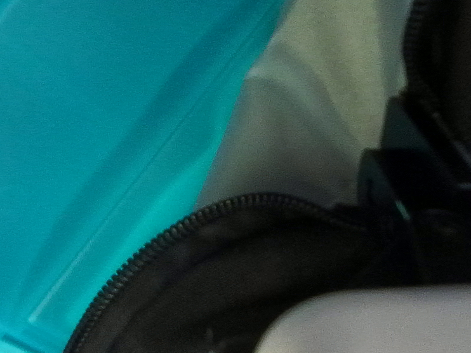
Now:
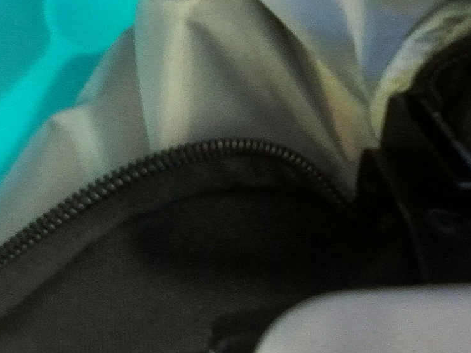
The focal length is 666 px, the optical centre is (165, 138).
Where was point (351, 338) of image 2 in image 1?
on the gripper
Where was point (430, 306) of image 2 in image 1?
on the gripper
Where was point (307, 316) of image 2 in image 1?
on the gripper
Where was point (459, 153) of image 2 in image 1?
on the gripper
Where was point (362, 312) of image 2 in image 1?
on the gripper
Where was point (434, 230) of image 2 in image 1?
on the gripper
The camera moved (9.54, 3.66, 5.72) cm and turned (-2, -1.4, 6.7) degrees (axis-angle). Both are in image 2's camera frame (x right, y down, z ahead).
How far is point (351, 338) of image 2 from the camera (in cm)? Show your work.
Match in image 1: it moves with the camera, so can't triangulate
Estimated depth ~ 8.4 cm
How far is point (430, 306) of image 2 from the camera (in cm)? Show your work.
Match in image 1: it moves with the camera, so can't triangulate
Estimated depth ~ 8.9 cm
